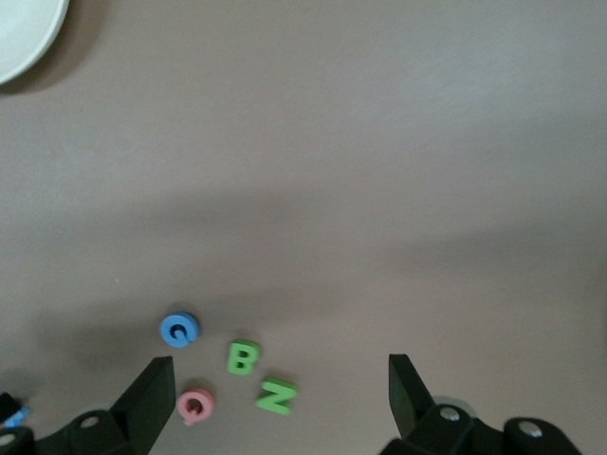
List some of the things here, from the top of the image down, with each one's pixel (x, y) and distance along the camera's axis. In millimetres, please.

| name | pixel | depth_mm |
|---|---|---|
| blue plastic piece | [178, 329] | 333 |
| green letter B | [243, 354] | 338 |
| pink letter Q | [193, 405] | 353 |

